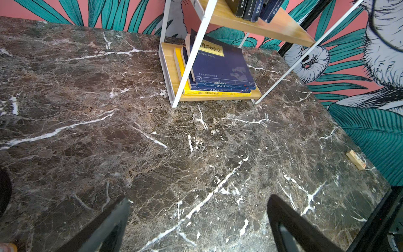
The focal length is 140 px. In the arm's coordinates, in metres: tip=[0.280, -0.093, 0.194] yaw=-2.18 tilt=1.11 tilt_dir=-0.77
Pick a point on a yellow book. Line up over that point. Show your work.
Yellow book: at (217, 94)
Spot straight below the gripper: (161, 220)
Offset right in the picture ≈ 0.106 m
Offset up in the picture ≈ 0.261 m
Picture right, in the arm's axes = (cos(yaw), sin(yaw)) = (cos(-2.18), sin(-2.18)) = (-0.572, -0.820)
Picture up, in the arm's axes = (-sin(yaw), cos(yaw)) = (0.820, -0.572)
Move = offset right × picture right + offset up × picture up = 0.106 × (-0.572, -0.820) + 0.261 × (0.820, -0.572) = (0.153, -0.236) m
New position = tip + move = (0.280, -0.093) + (0.153, -0.236) = (0.433, -0.329) m
Distance to move = √(0.153² + (-0.236)²) = 0.281 m
Lined up to begin with (within 0.02 m)? 0.281 ≥ 0.02, so no
